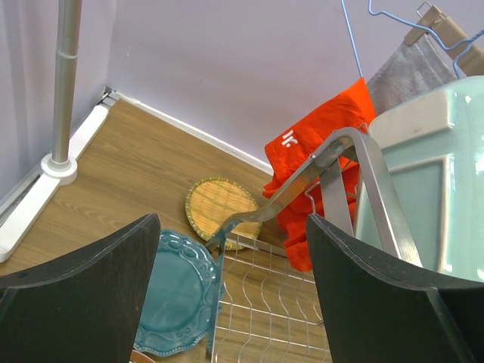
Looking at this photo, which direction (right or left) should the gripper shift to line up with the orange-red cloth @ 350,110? Right.
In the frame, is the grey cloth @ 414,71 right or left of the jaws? Right.
